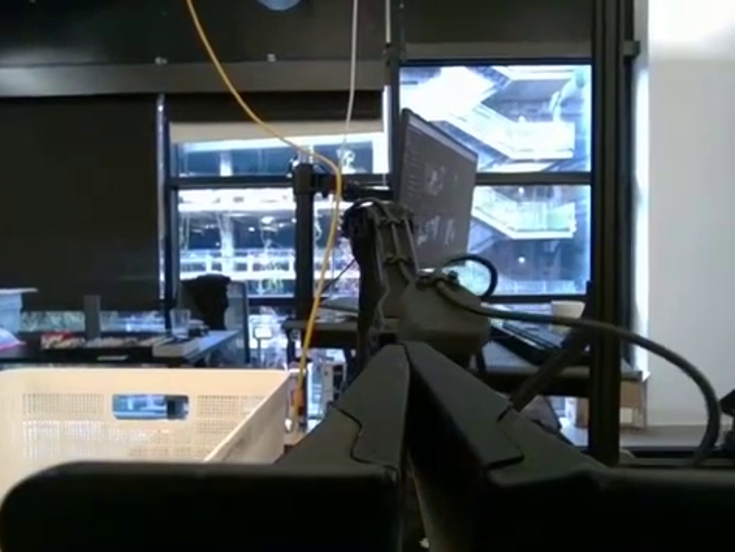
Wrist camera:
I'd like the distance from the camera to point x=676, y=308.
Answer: About 284 centimeters
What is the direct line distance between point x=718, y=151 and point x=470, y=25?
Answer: About 158 centimeters
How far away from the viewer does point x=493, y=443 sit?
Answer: About 6 centimeters
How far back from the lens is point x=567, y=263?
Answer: About 313 centimeters
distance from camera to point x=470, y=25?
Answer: About 308 centimeters
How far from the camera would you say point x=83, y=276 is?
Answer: About 294 centimeters
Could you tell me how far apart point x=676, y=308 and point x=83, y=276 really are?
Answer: About 343 centimeters
